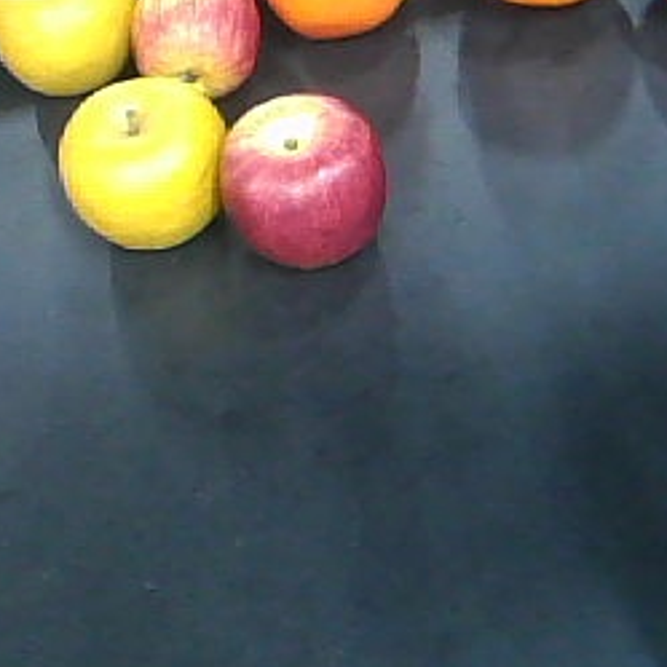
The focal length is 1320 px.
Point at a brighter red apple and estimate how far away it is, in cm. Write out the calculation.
Location: (306, 162)
Edges: (304, 95), (304, 269)
Size in pixels = 269 - 95 = 174 px
Physical size ≈ 8.0 cm
Depth = focal length · physical size / size in pixels = 1320 · 8.0 / 174 = 60.7 cm
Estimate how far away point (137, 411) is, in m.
0.580
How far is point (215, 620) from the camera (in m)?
0.508
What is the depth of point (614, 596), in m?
0.497
